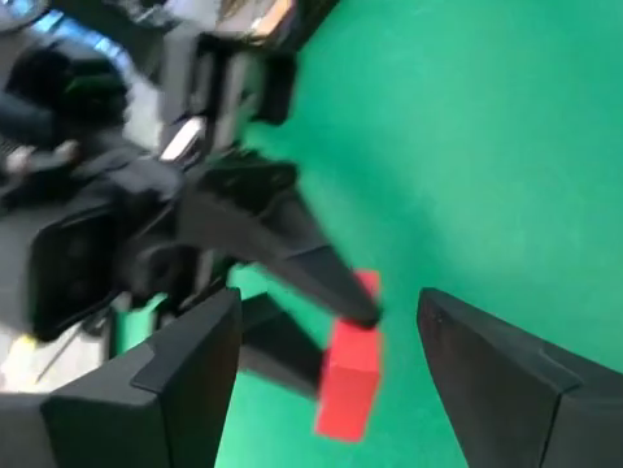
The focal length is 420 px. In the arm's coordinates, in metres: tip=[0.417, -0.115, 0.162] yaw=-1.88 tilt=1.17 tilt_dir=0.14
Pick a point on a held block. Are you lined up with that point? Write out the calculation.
Held block: at (352, 377)
Where the gripper would land if lowered vertically: (562, 418)
Offset right in the picture ≈ -0.019 m
Offset up in the picture ≈ -0.006 m (measured in the arm's xy plane; from this camera angle, the point appears above the landing spot)
Picture right, in the arm's axes = (cos(yaw), sin(yaw)) = (cos(-1.88), sin(-1.88)) = (-0.304, -0.953)
Picture up, in the arm's axes = (-sin(yaw), cos(yaw)) = (0.953, -0.304)
Move = offset right × picture right + offset up × picture up = -0.019 × (-0.304, -0.953) + (-0.006) × (0.953, -0.304) = (0.000, 0.020) m
Goal = tip + move = (0.417, -0.115) + (0.000, 0.020) = (0.417, -0.095) m
Length of the move = √(0.000² + 0.020²) = 0.02000 m
Lined up (within 0.02 m)? 0.02000 ≥ 0.02, so no
